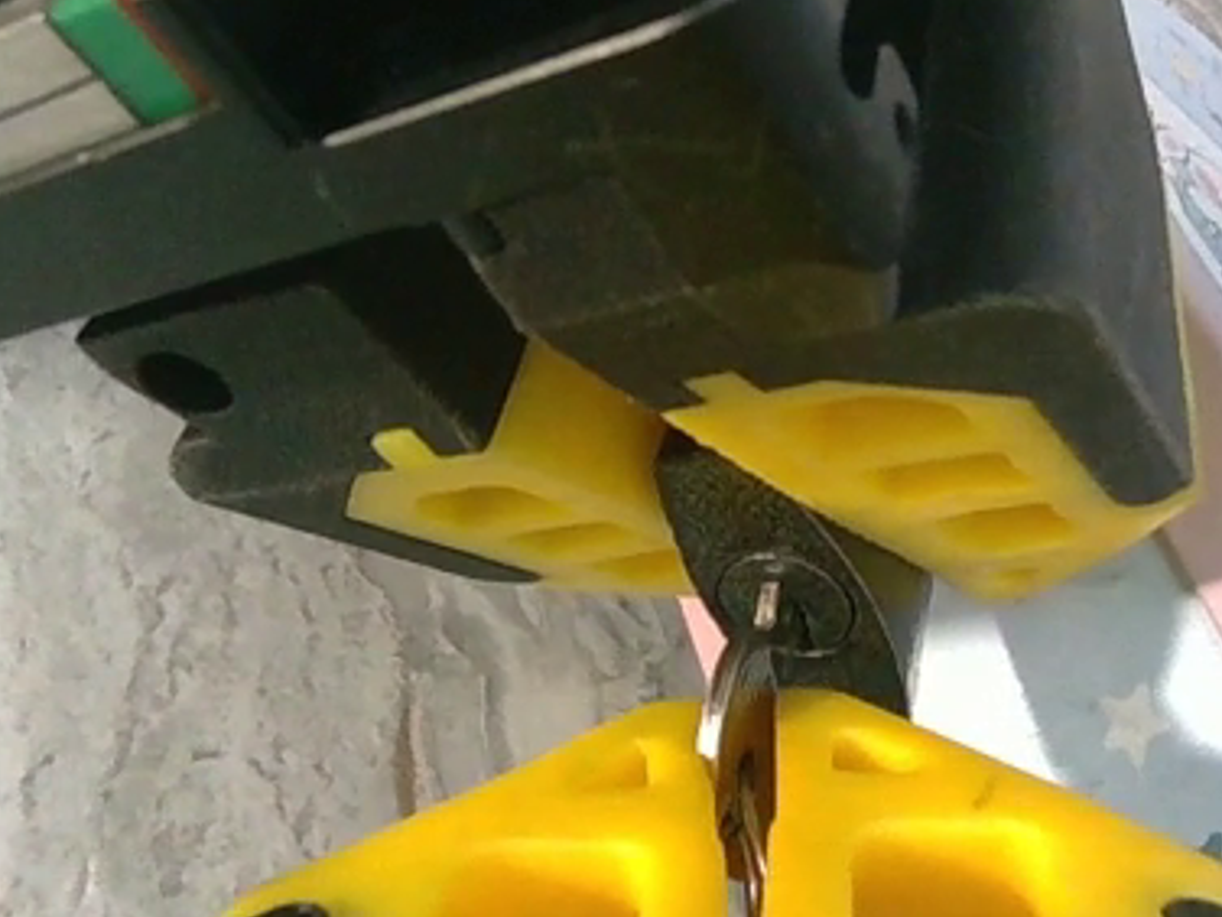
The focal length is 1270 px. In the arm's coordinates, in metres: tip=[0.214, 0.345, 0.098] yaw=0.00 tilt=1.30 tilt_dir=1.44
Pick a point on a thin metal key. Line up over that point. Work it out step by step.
Thin metal key: pixel (739, 713)
Going straight down, the gripper lands at: (746, 768)
Gap right in the image ≈ -0.004 m
Gap up in the image ≈ -0.002 m
Image right, in the arm's axes = (cos(yaw), sin(yaw)) = (cos(0.00), sin(0.00)) = (1.000, 0.000)
Image up, in the arm's axes = (-sin(yaw), cos(yaw)) = (0.000, 1.000)
Move = gap right * image right + gap up * image up = -0.004 * (1.000, 0.000) + (-0.002) * (0.000, 1.000) = (-0.004, -0.002) m
New position = tip + move = (0.214, 0.345) + (-0.004, -0.002) = (0.210, 0.343) m
Distance to move = sqrt((-0.004)^2 + (-0.002)^2) = 0.004 m
Already lined up (within 0.02 m)? 0.004 < 0.02, so yes
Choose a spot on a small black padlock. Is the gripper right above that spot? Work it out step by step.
Small black padlock: pixel (801, 564)
Going straight down, the gripper lands at: (746, 768)
Gap right in the image ≈ 0.000 m
Gap up in the image ≈ 0.010 m
Image right, in the arm's axes = (cos(yaw), sin(yaw)) = (cos(0.00), sin(0.00)) = (1.000, 0.000)
Image up, in the arm's axes = (-sin(yaw), cos(yaw)) = (0.000, 1.000)
Move = gap right * image right + gap up * image up = 0.000 * (1.000, 0.000) + 0.010 * (0.000, 1.000) = (0.000, 0.010) m
New position = tip + move = (0.214, 0.345) + (0.000, 0.010) = (0.214, 0.355) m
Distance to move = sqrt(0.000^2 + 0.010^2) = 0.010 m
Lined up (within 0.02 m)? 0.010 < 0.02, so yes
